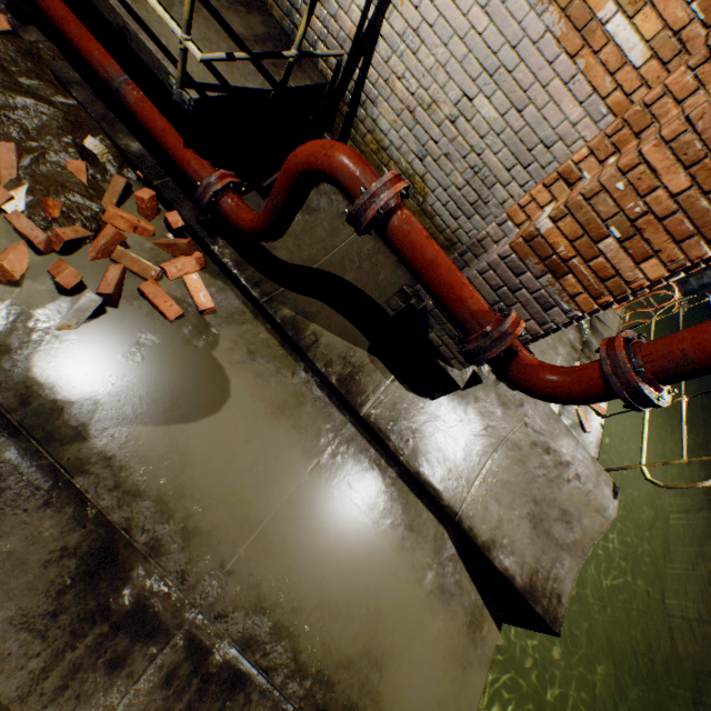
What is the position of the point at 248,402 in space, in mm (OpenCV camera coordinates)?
(-809, 356, 2682)

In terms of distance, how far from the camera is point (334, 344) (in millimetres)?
3127

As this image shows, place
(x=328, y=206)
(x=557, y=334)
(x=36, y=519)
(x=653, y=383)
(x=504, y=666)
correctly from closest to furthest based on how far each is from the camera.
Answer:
(x=653, y=383) → (x=36, y=519) → (x=328, y=206) → (x=557, y=334) → (x=504, y=666)

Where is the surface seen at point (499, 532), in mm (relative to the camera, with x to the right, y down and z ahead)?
(1327, 1635, 3279)

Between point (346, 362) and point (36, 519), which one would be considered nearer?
point (36, 519)

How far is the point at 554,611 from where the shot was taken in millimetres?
3271

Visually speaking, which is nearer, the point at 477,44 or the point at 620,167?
the point at 620,167

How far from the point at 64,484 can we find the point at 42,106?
2701 millimetres

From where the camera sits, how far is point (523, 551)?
3340 mm

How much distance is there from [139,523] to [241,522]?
0.59 metres

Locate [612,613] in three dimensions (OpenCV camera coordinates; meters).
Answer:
(7.77, 7.80, 10.74)

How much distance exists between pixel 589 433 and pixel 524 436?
5.46 ft

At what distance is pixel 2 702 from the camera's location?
1472mm

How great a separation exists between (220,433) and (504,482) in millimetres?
2697

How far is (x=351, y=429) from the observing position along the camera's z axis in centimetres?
305

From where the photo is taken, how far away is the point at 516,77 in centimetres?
237

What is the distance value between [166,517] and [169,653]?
26.5 inches

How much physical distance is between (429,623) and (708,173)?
3.37 metres

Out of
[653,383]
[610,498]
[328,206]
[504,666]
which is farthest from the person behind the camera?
[504,666]

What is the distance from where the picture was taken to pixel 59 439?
2041 mm

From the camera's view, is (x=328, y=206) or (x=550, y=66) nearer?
(x=550, y=66)

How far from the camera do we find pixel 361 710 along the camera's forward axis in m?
2.31

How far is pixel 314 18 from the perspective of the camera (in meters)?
2.86
